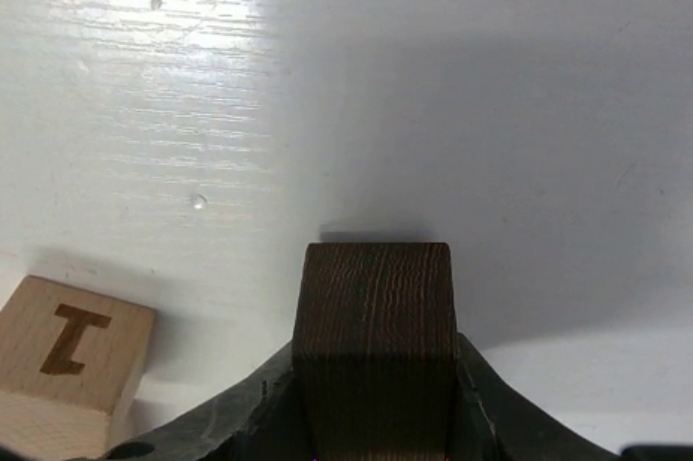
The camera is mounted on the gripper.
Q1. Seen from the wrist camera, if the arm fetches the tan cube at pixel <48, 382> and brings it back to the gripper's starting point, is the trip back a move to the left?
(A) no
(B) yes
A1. A

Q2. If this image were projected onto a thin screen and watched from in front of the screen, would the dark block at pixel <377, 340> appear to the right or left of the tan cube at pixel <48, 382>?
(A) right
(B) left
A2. A

